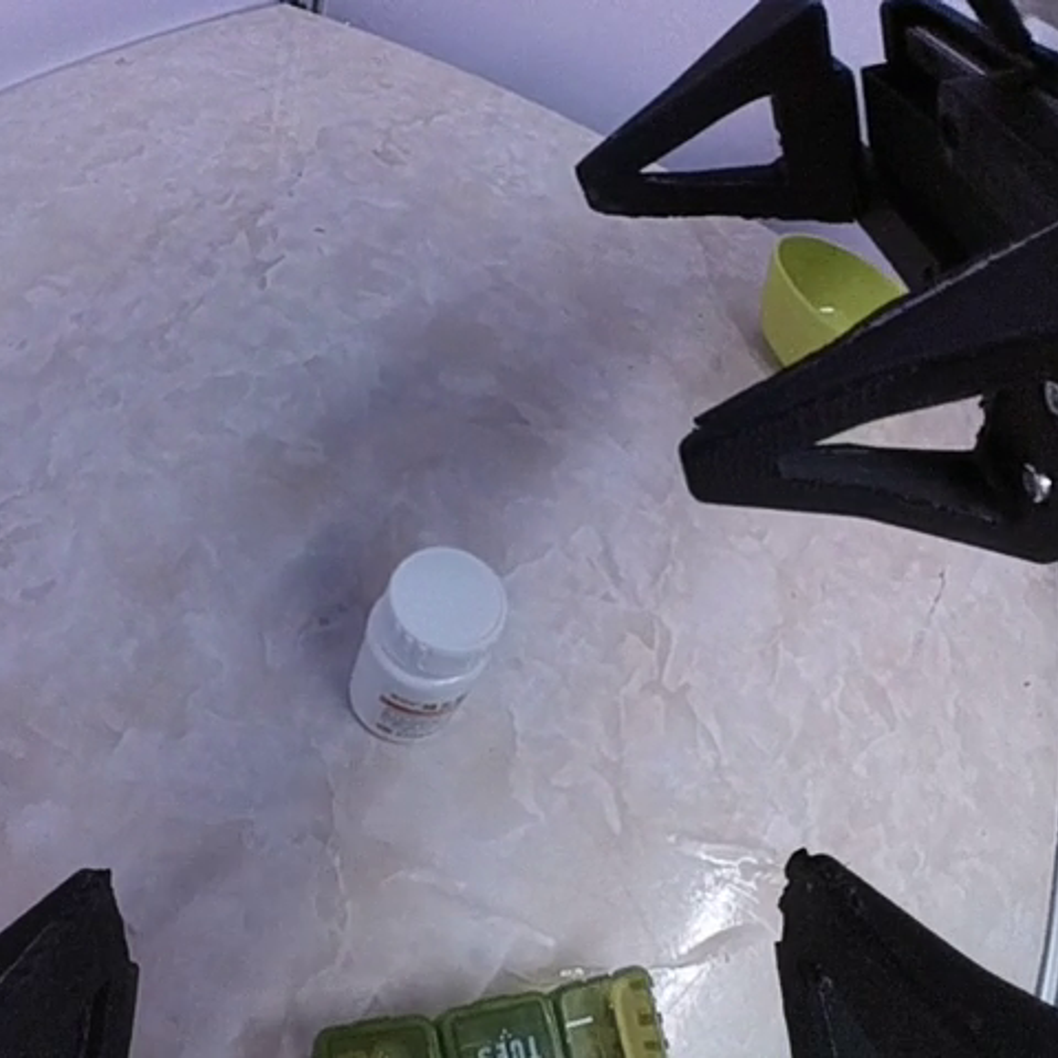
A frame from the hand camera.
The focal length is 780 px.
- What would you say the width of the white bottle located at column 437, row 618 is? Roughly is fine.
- 3 cm
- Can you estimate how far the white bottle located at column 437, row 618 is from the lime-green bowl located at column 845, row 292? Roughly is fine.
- 36 cm
